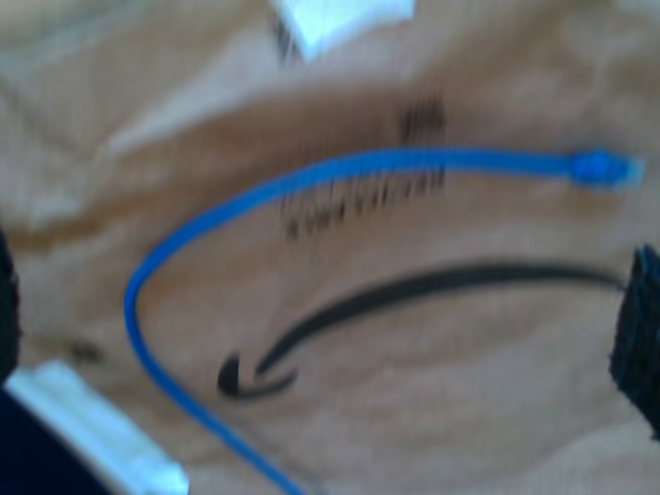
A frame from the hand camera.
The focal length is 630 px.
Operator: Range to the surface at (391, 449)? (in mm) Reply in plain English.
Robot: Approximately 486 millimetres.
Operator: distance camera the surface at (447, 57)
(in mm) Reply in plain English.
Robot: I'd estimate 338 millimetres.
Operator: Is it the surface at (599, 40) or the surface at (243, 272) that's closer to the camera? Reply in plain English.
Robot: The surface at (599, 40) is closer.
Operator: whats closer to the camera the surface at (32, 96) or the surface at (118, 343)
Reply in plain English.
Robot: I'd say the surface at (32, 96).
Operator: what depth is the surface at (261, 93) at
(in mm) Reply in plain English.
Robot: Depth: 344 millimetres.
